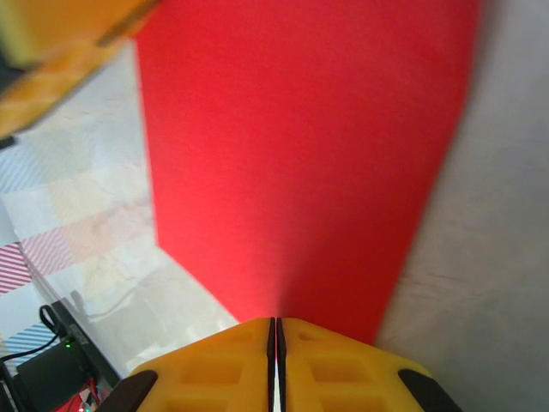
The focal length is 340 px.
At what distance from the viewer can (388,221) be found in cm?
6.2

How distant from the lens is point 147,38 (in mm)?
96

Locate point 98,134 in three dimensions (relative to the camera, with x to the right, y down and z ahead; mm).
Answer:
(-76, -32, 147)

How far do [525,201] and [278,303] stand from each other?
0.065m

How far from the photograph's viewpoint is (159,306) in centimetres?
17.0

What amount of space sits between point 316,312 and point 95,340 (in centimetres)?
35.1

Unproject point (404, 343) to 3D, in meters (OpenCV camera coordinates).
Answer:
(0.028, 0.028, 0.070)

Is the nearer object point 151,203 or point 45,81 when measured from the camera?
point 45,81

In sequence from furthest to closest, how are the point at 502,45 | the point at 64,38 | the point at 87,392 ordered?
1. the point at 87,392
2. the point at 64,38
3. the point at 502,45

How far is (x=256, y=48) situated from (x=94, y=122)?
0.105m

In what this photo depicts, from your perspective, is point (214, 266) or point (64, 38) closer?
point (64, 38)

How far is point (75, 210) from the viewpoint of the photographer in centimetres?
22.3

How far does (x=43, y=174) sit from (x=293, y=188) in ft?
0.829

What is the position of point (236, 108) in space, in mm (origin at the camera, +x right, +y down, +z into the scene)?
(-8, -24, 80)

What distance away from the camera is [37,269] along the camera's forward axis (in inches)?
19.95

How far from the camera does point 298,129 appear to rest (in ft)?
0.227

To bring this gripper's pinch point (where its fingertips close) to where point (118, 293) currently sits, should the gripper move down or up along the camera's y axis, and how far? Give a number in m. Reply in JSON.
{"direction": "down", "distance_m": 0.020}

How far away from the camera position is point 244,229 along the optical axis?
0.094 meters

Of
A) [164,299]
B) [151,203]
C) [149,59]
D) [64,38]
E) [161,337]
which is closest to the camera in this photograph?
[64,38]

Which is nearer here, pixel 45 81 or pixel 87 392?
pixel 45 81

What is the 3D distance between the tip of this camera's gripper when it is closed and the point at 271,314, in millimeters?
7

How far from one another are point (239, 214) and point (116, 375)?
1.115 ft

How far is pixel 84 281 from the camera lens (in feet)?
0.927

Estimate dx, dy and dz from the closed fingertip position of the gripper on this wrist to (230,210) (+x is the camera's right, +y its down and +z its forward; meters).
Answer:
(-0.013, -0.034, 0.003)

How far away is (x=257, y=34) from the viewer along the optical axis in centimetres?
6.8

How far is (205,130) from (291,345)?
0.058 meters

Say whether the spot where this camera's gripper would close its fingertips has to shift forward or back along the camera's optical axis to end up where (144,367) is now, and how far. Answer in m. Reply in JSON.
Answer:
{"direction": "back", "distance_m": 0.029}
